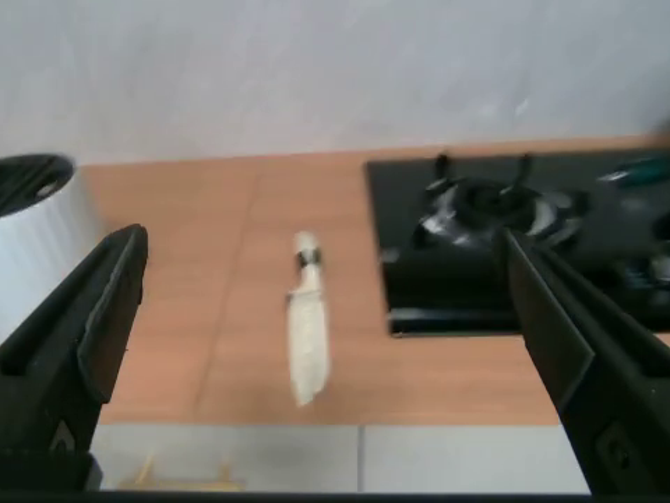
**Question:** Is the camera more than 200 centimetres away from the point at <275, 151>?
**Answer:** No.

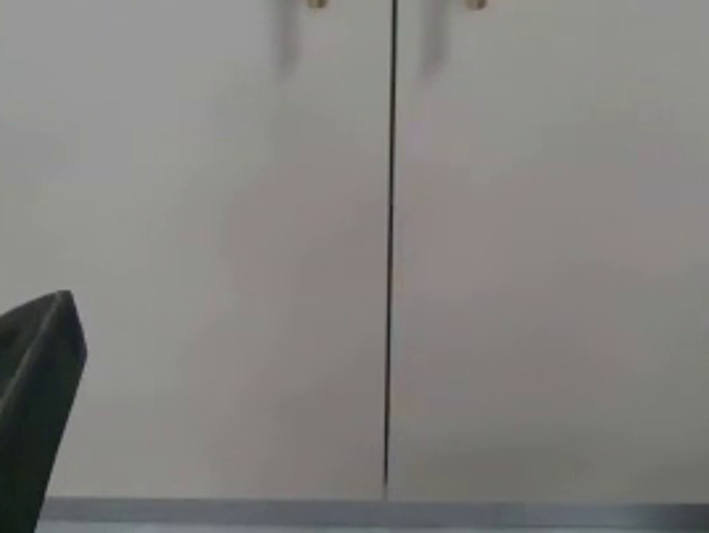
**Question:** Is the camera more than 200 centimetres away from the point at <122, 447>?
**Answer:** No.

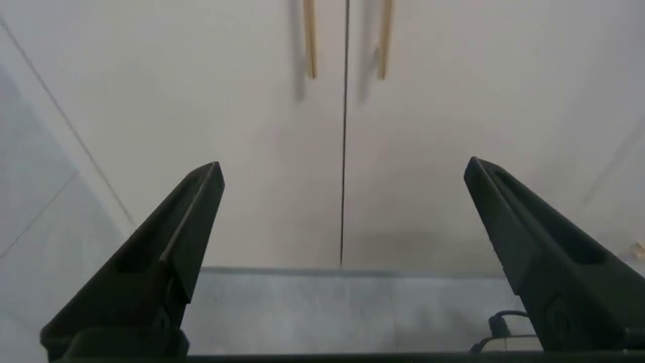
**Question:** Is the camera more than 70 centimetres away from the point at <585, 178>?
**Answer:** No.

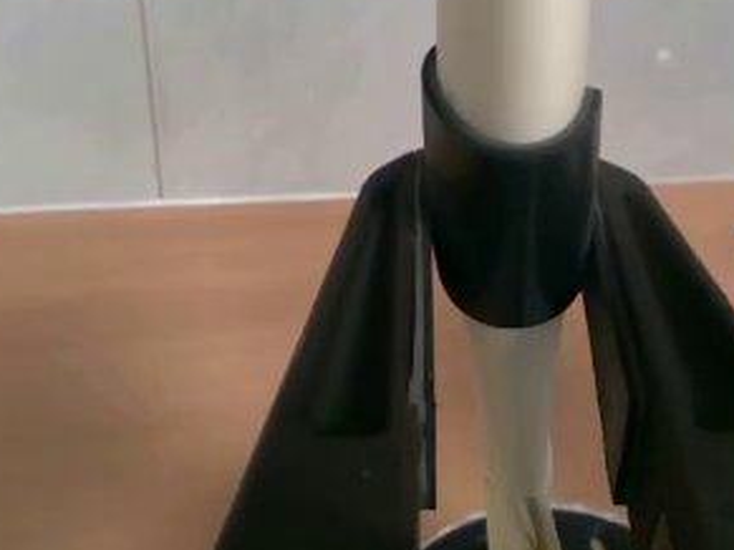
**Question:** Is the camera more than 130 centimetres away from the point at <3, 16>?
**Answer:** No.

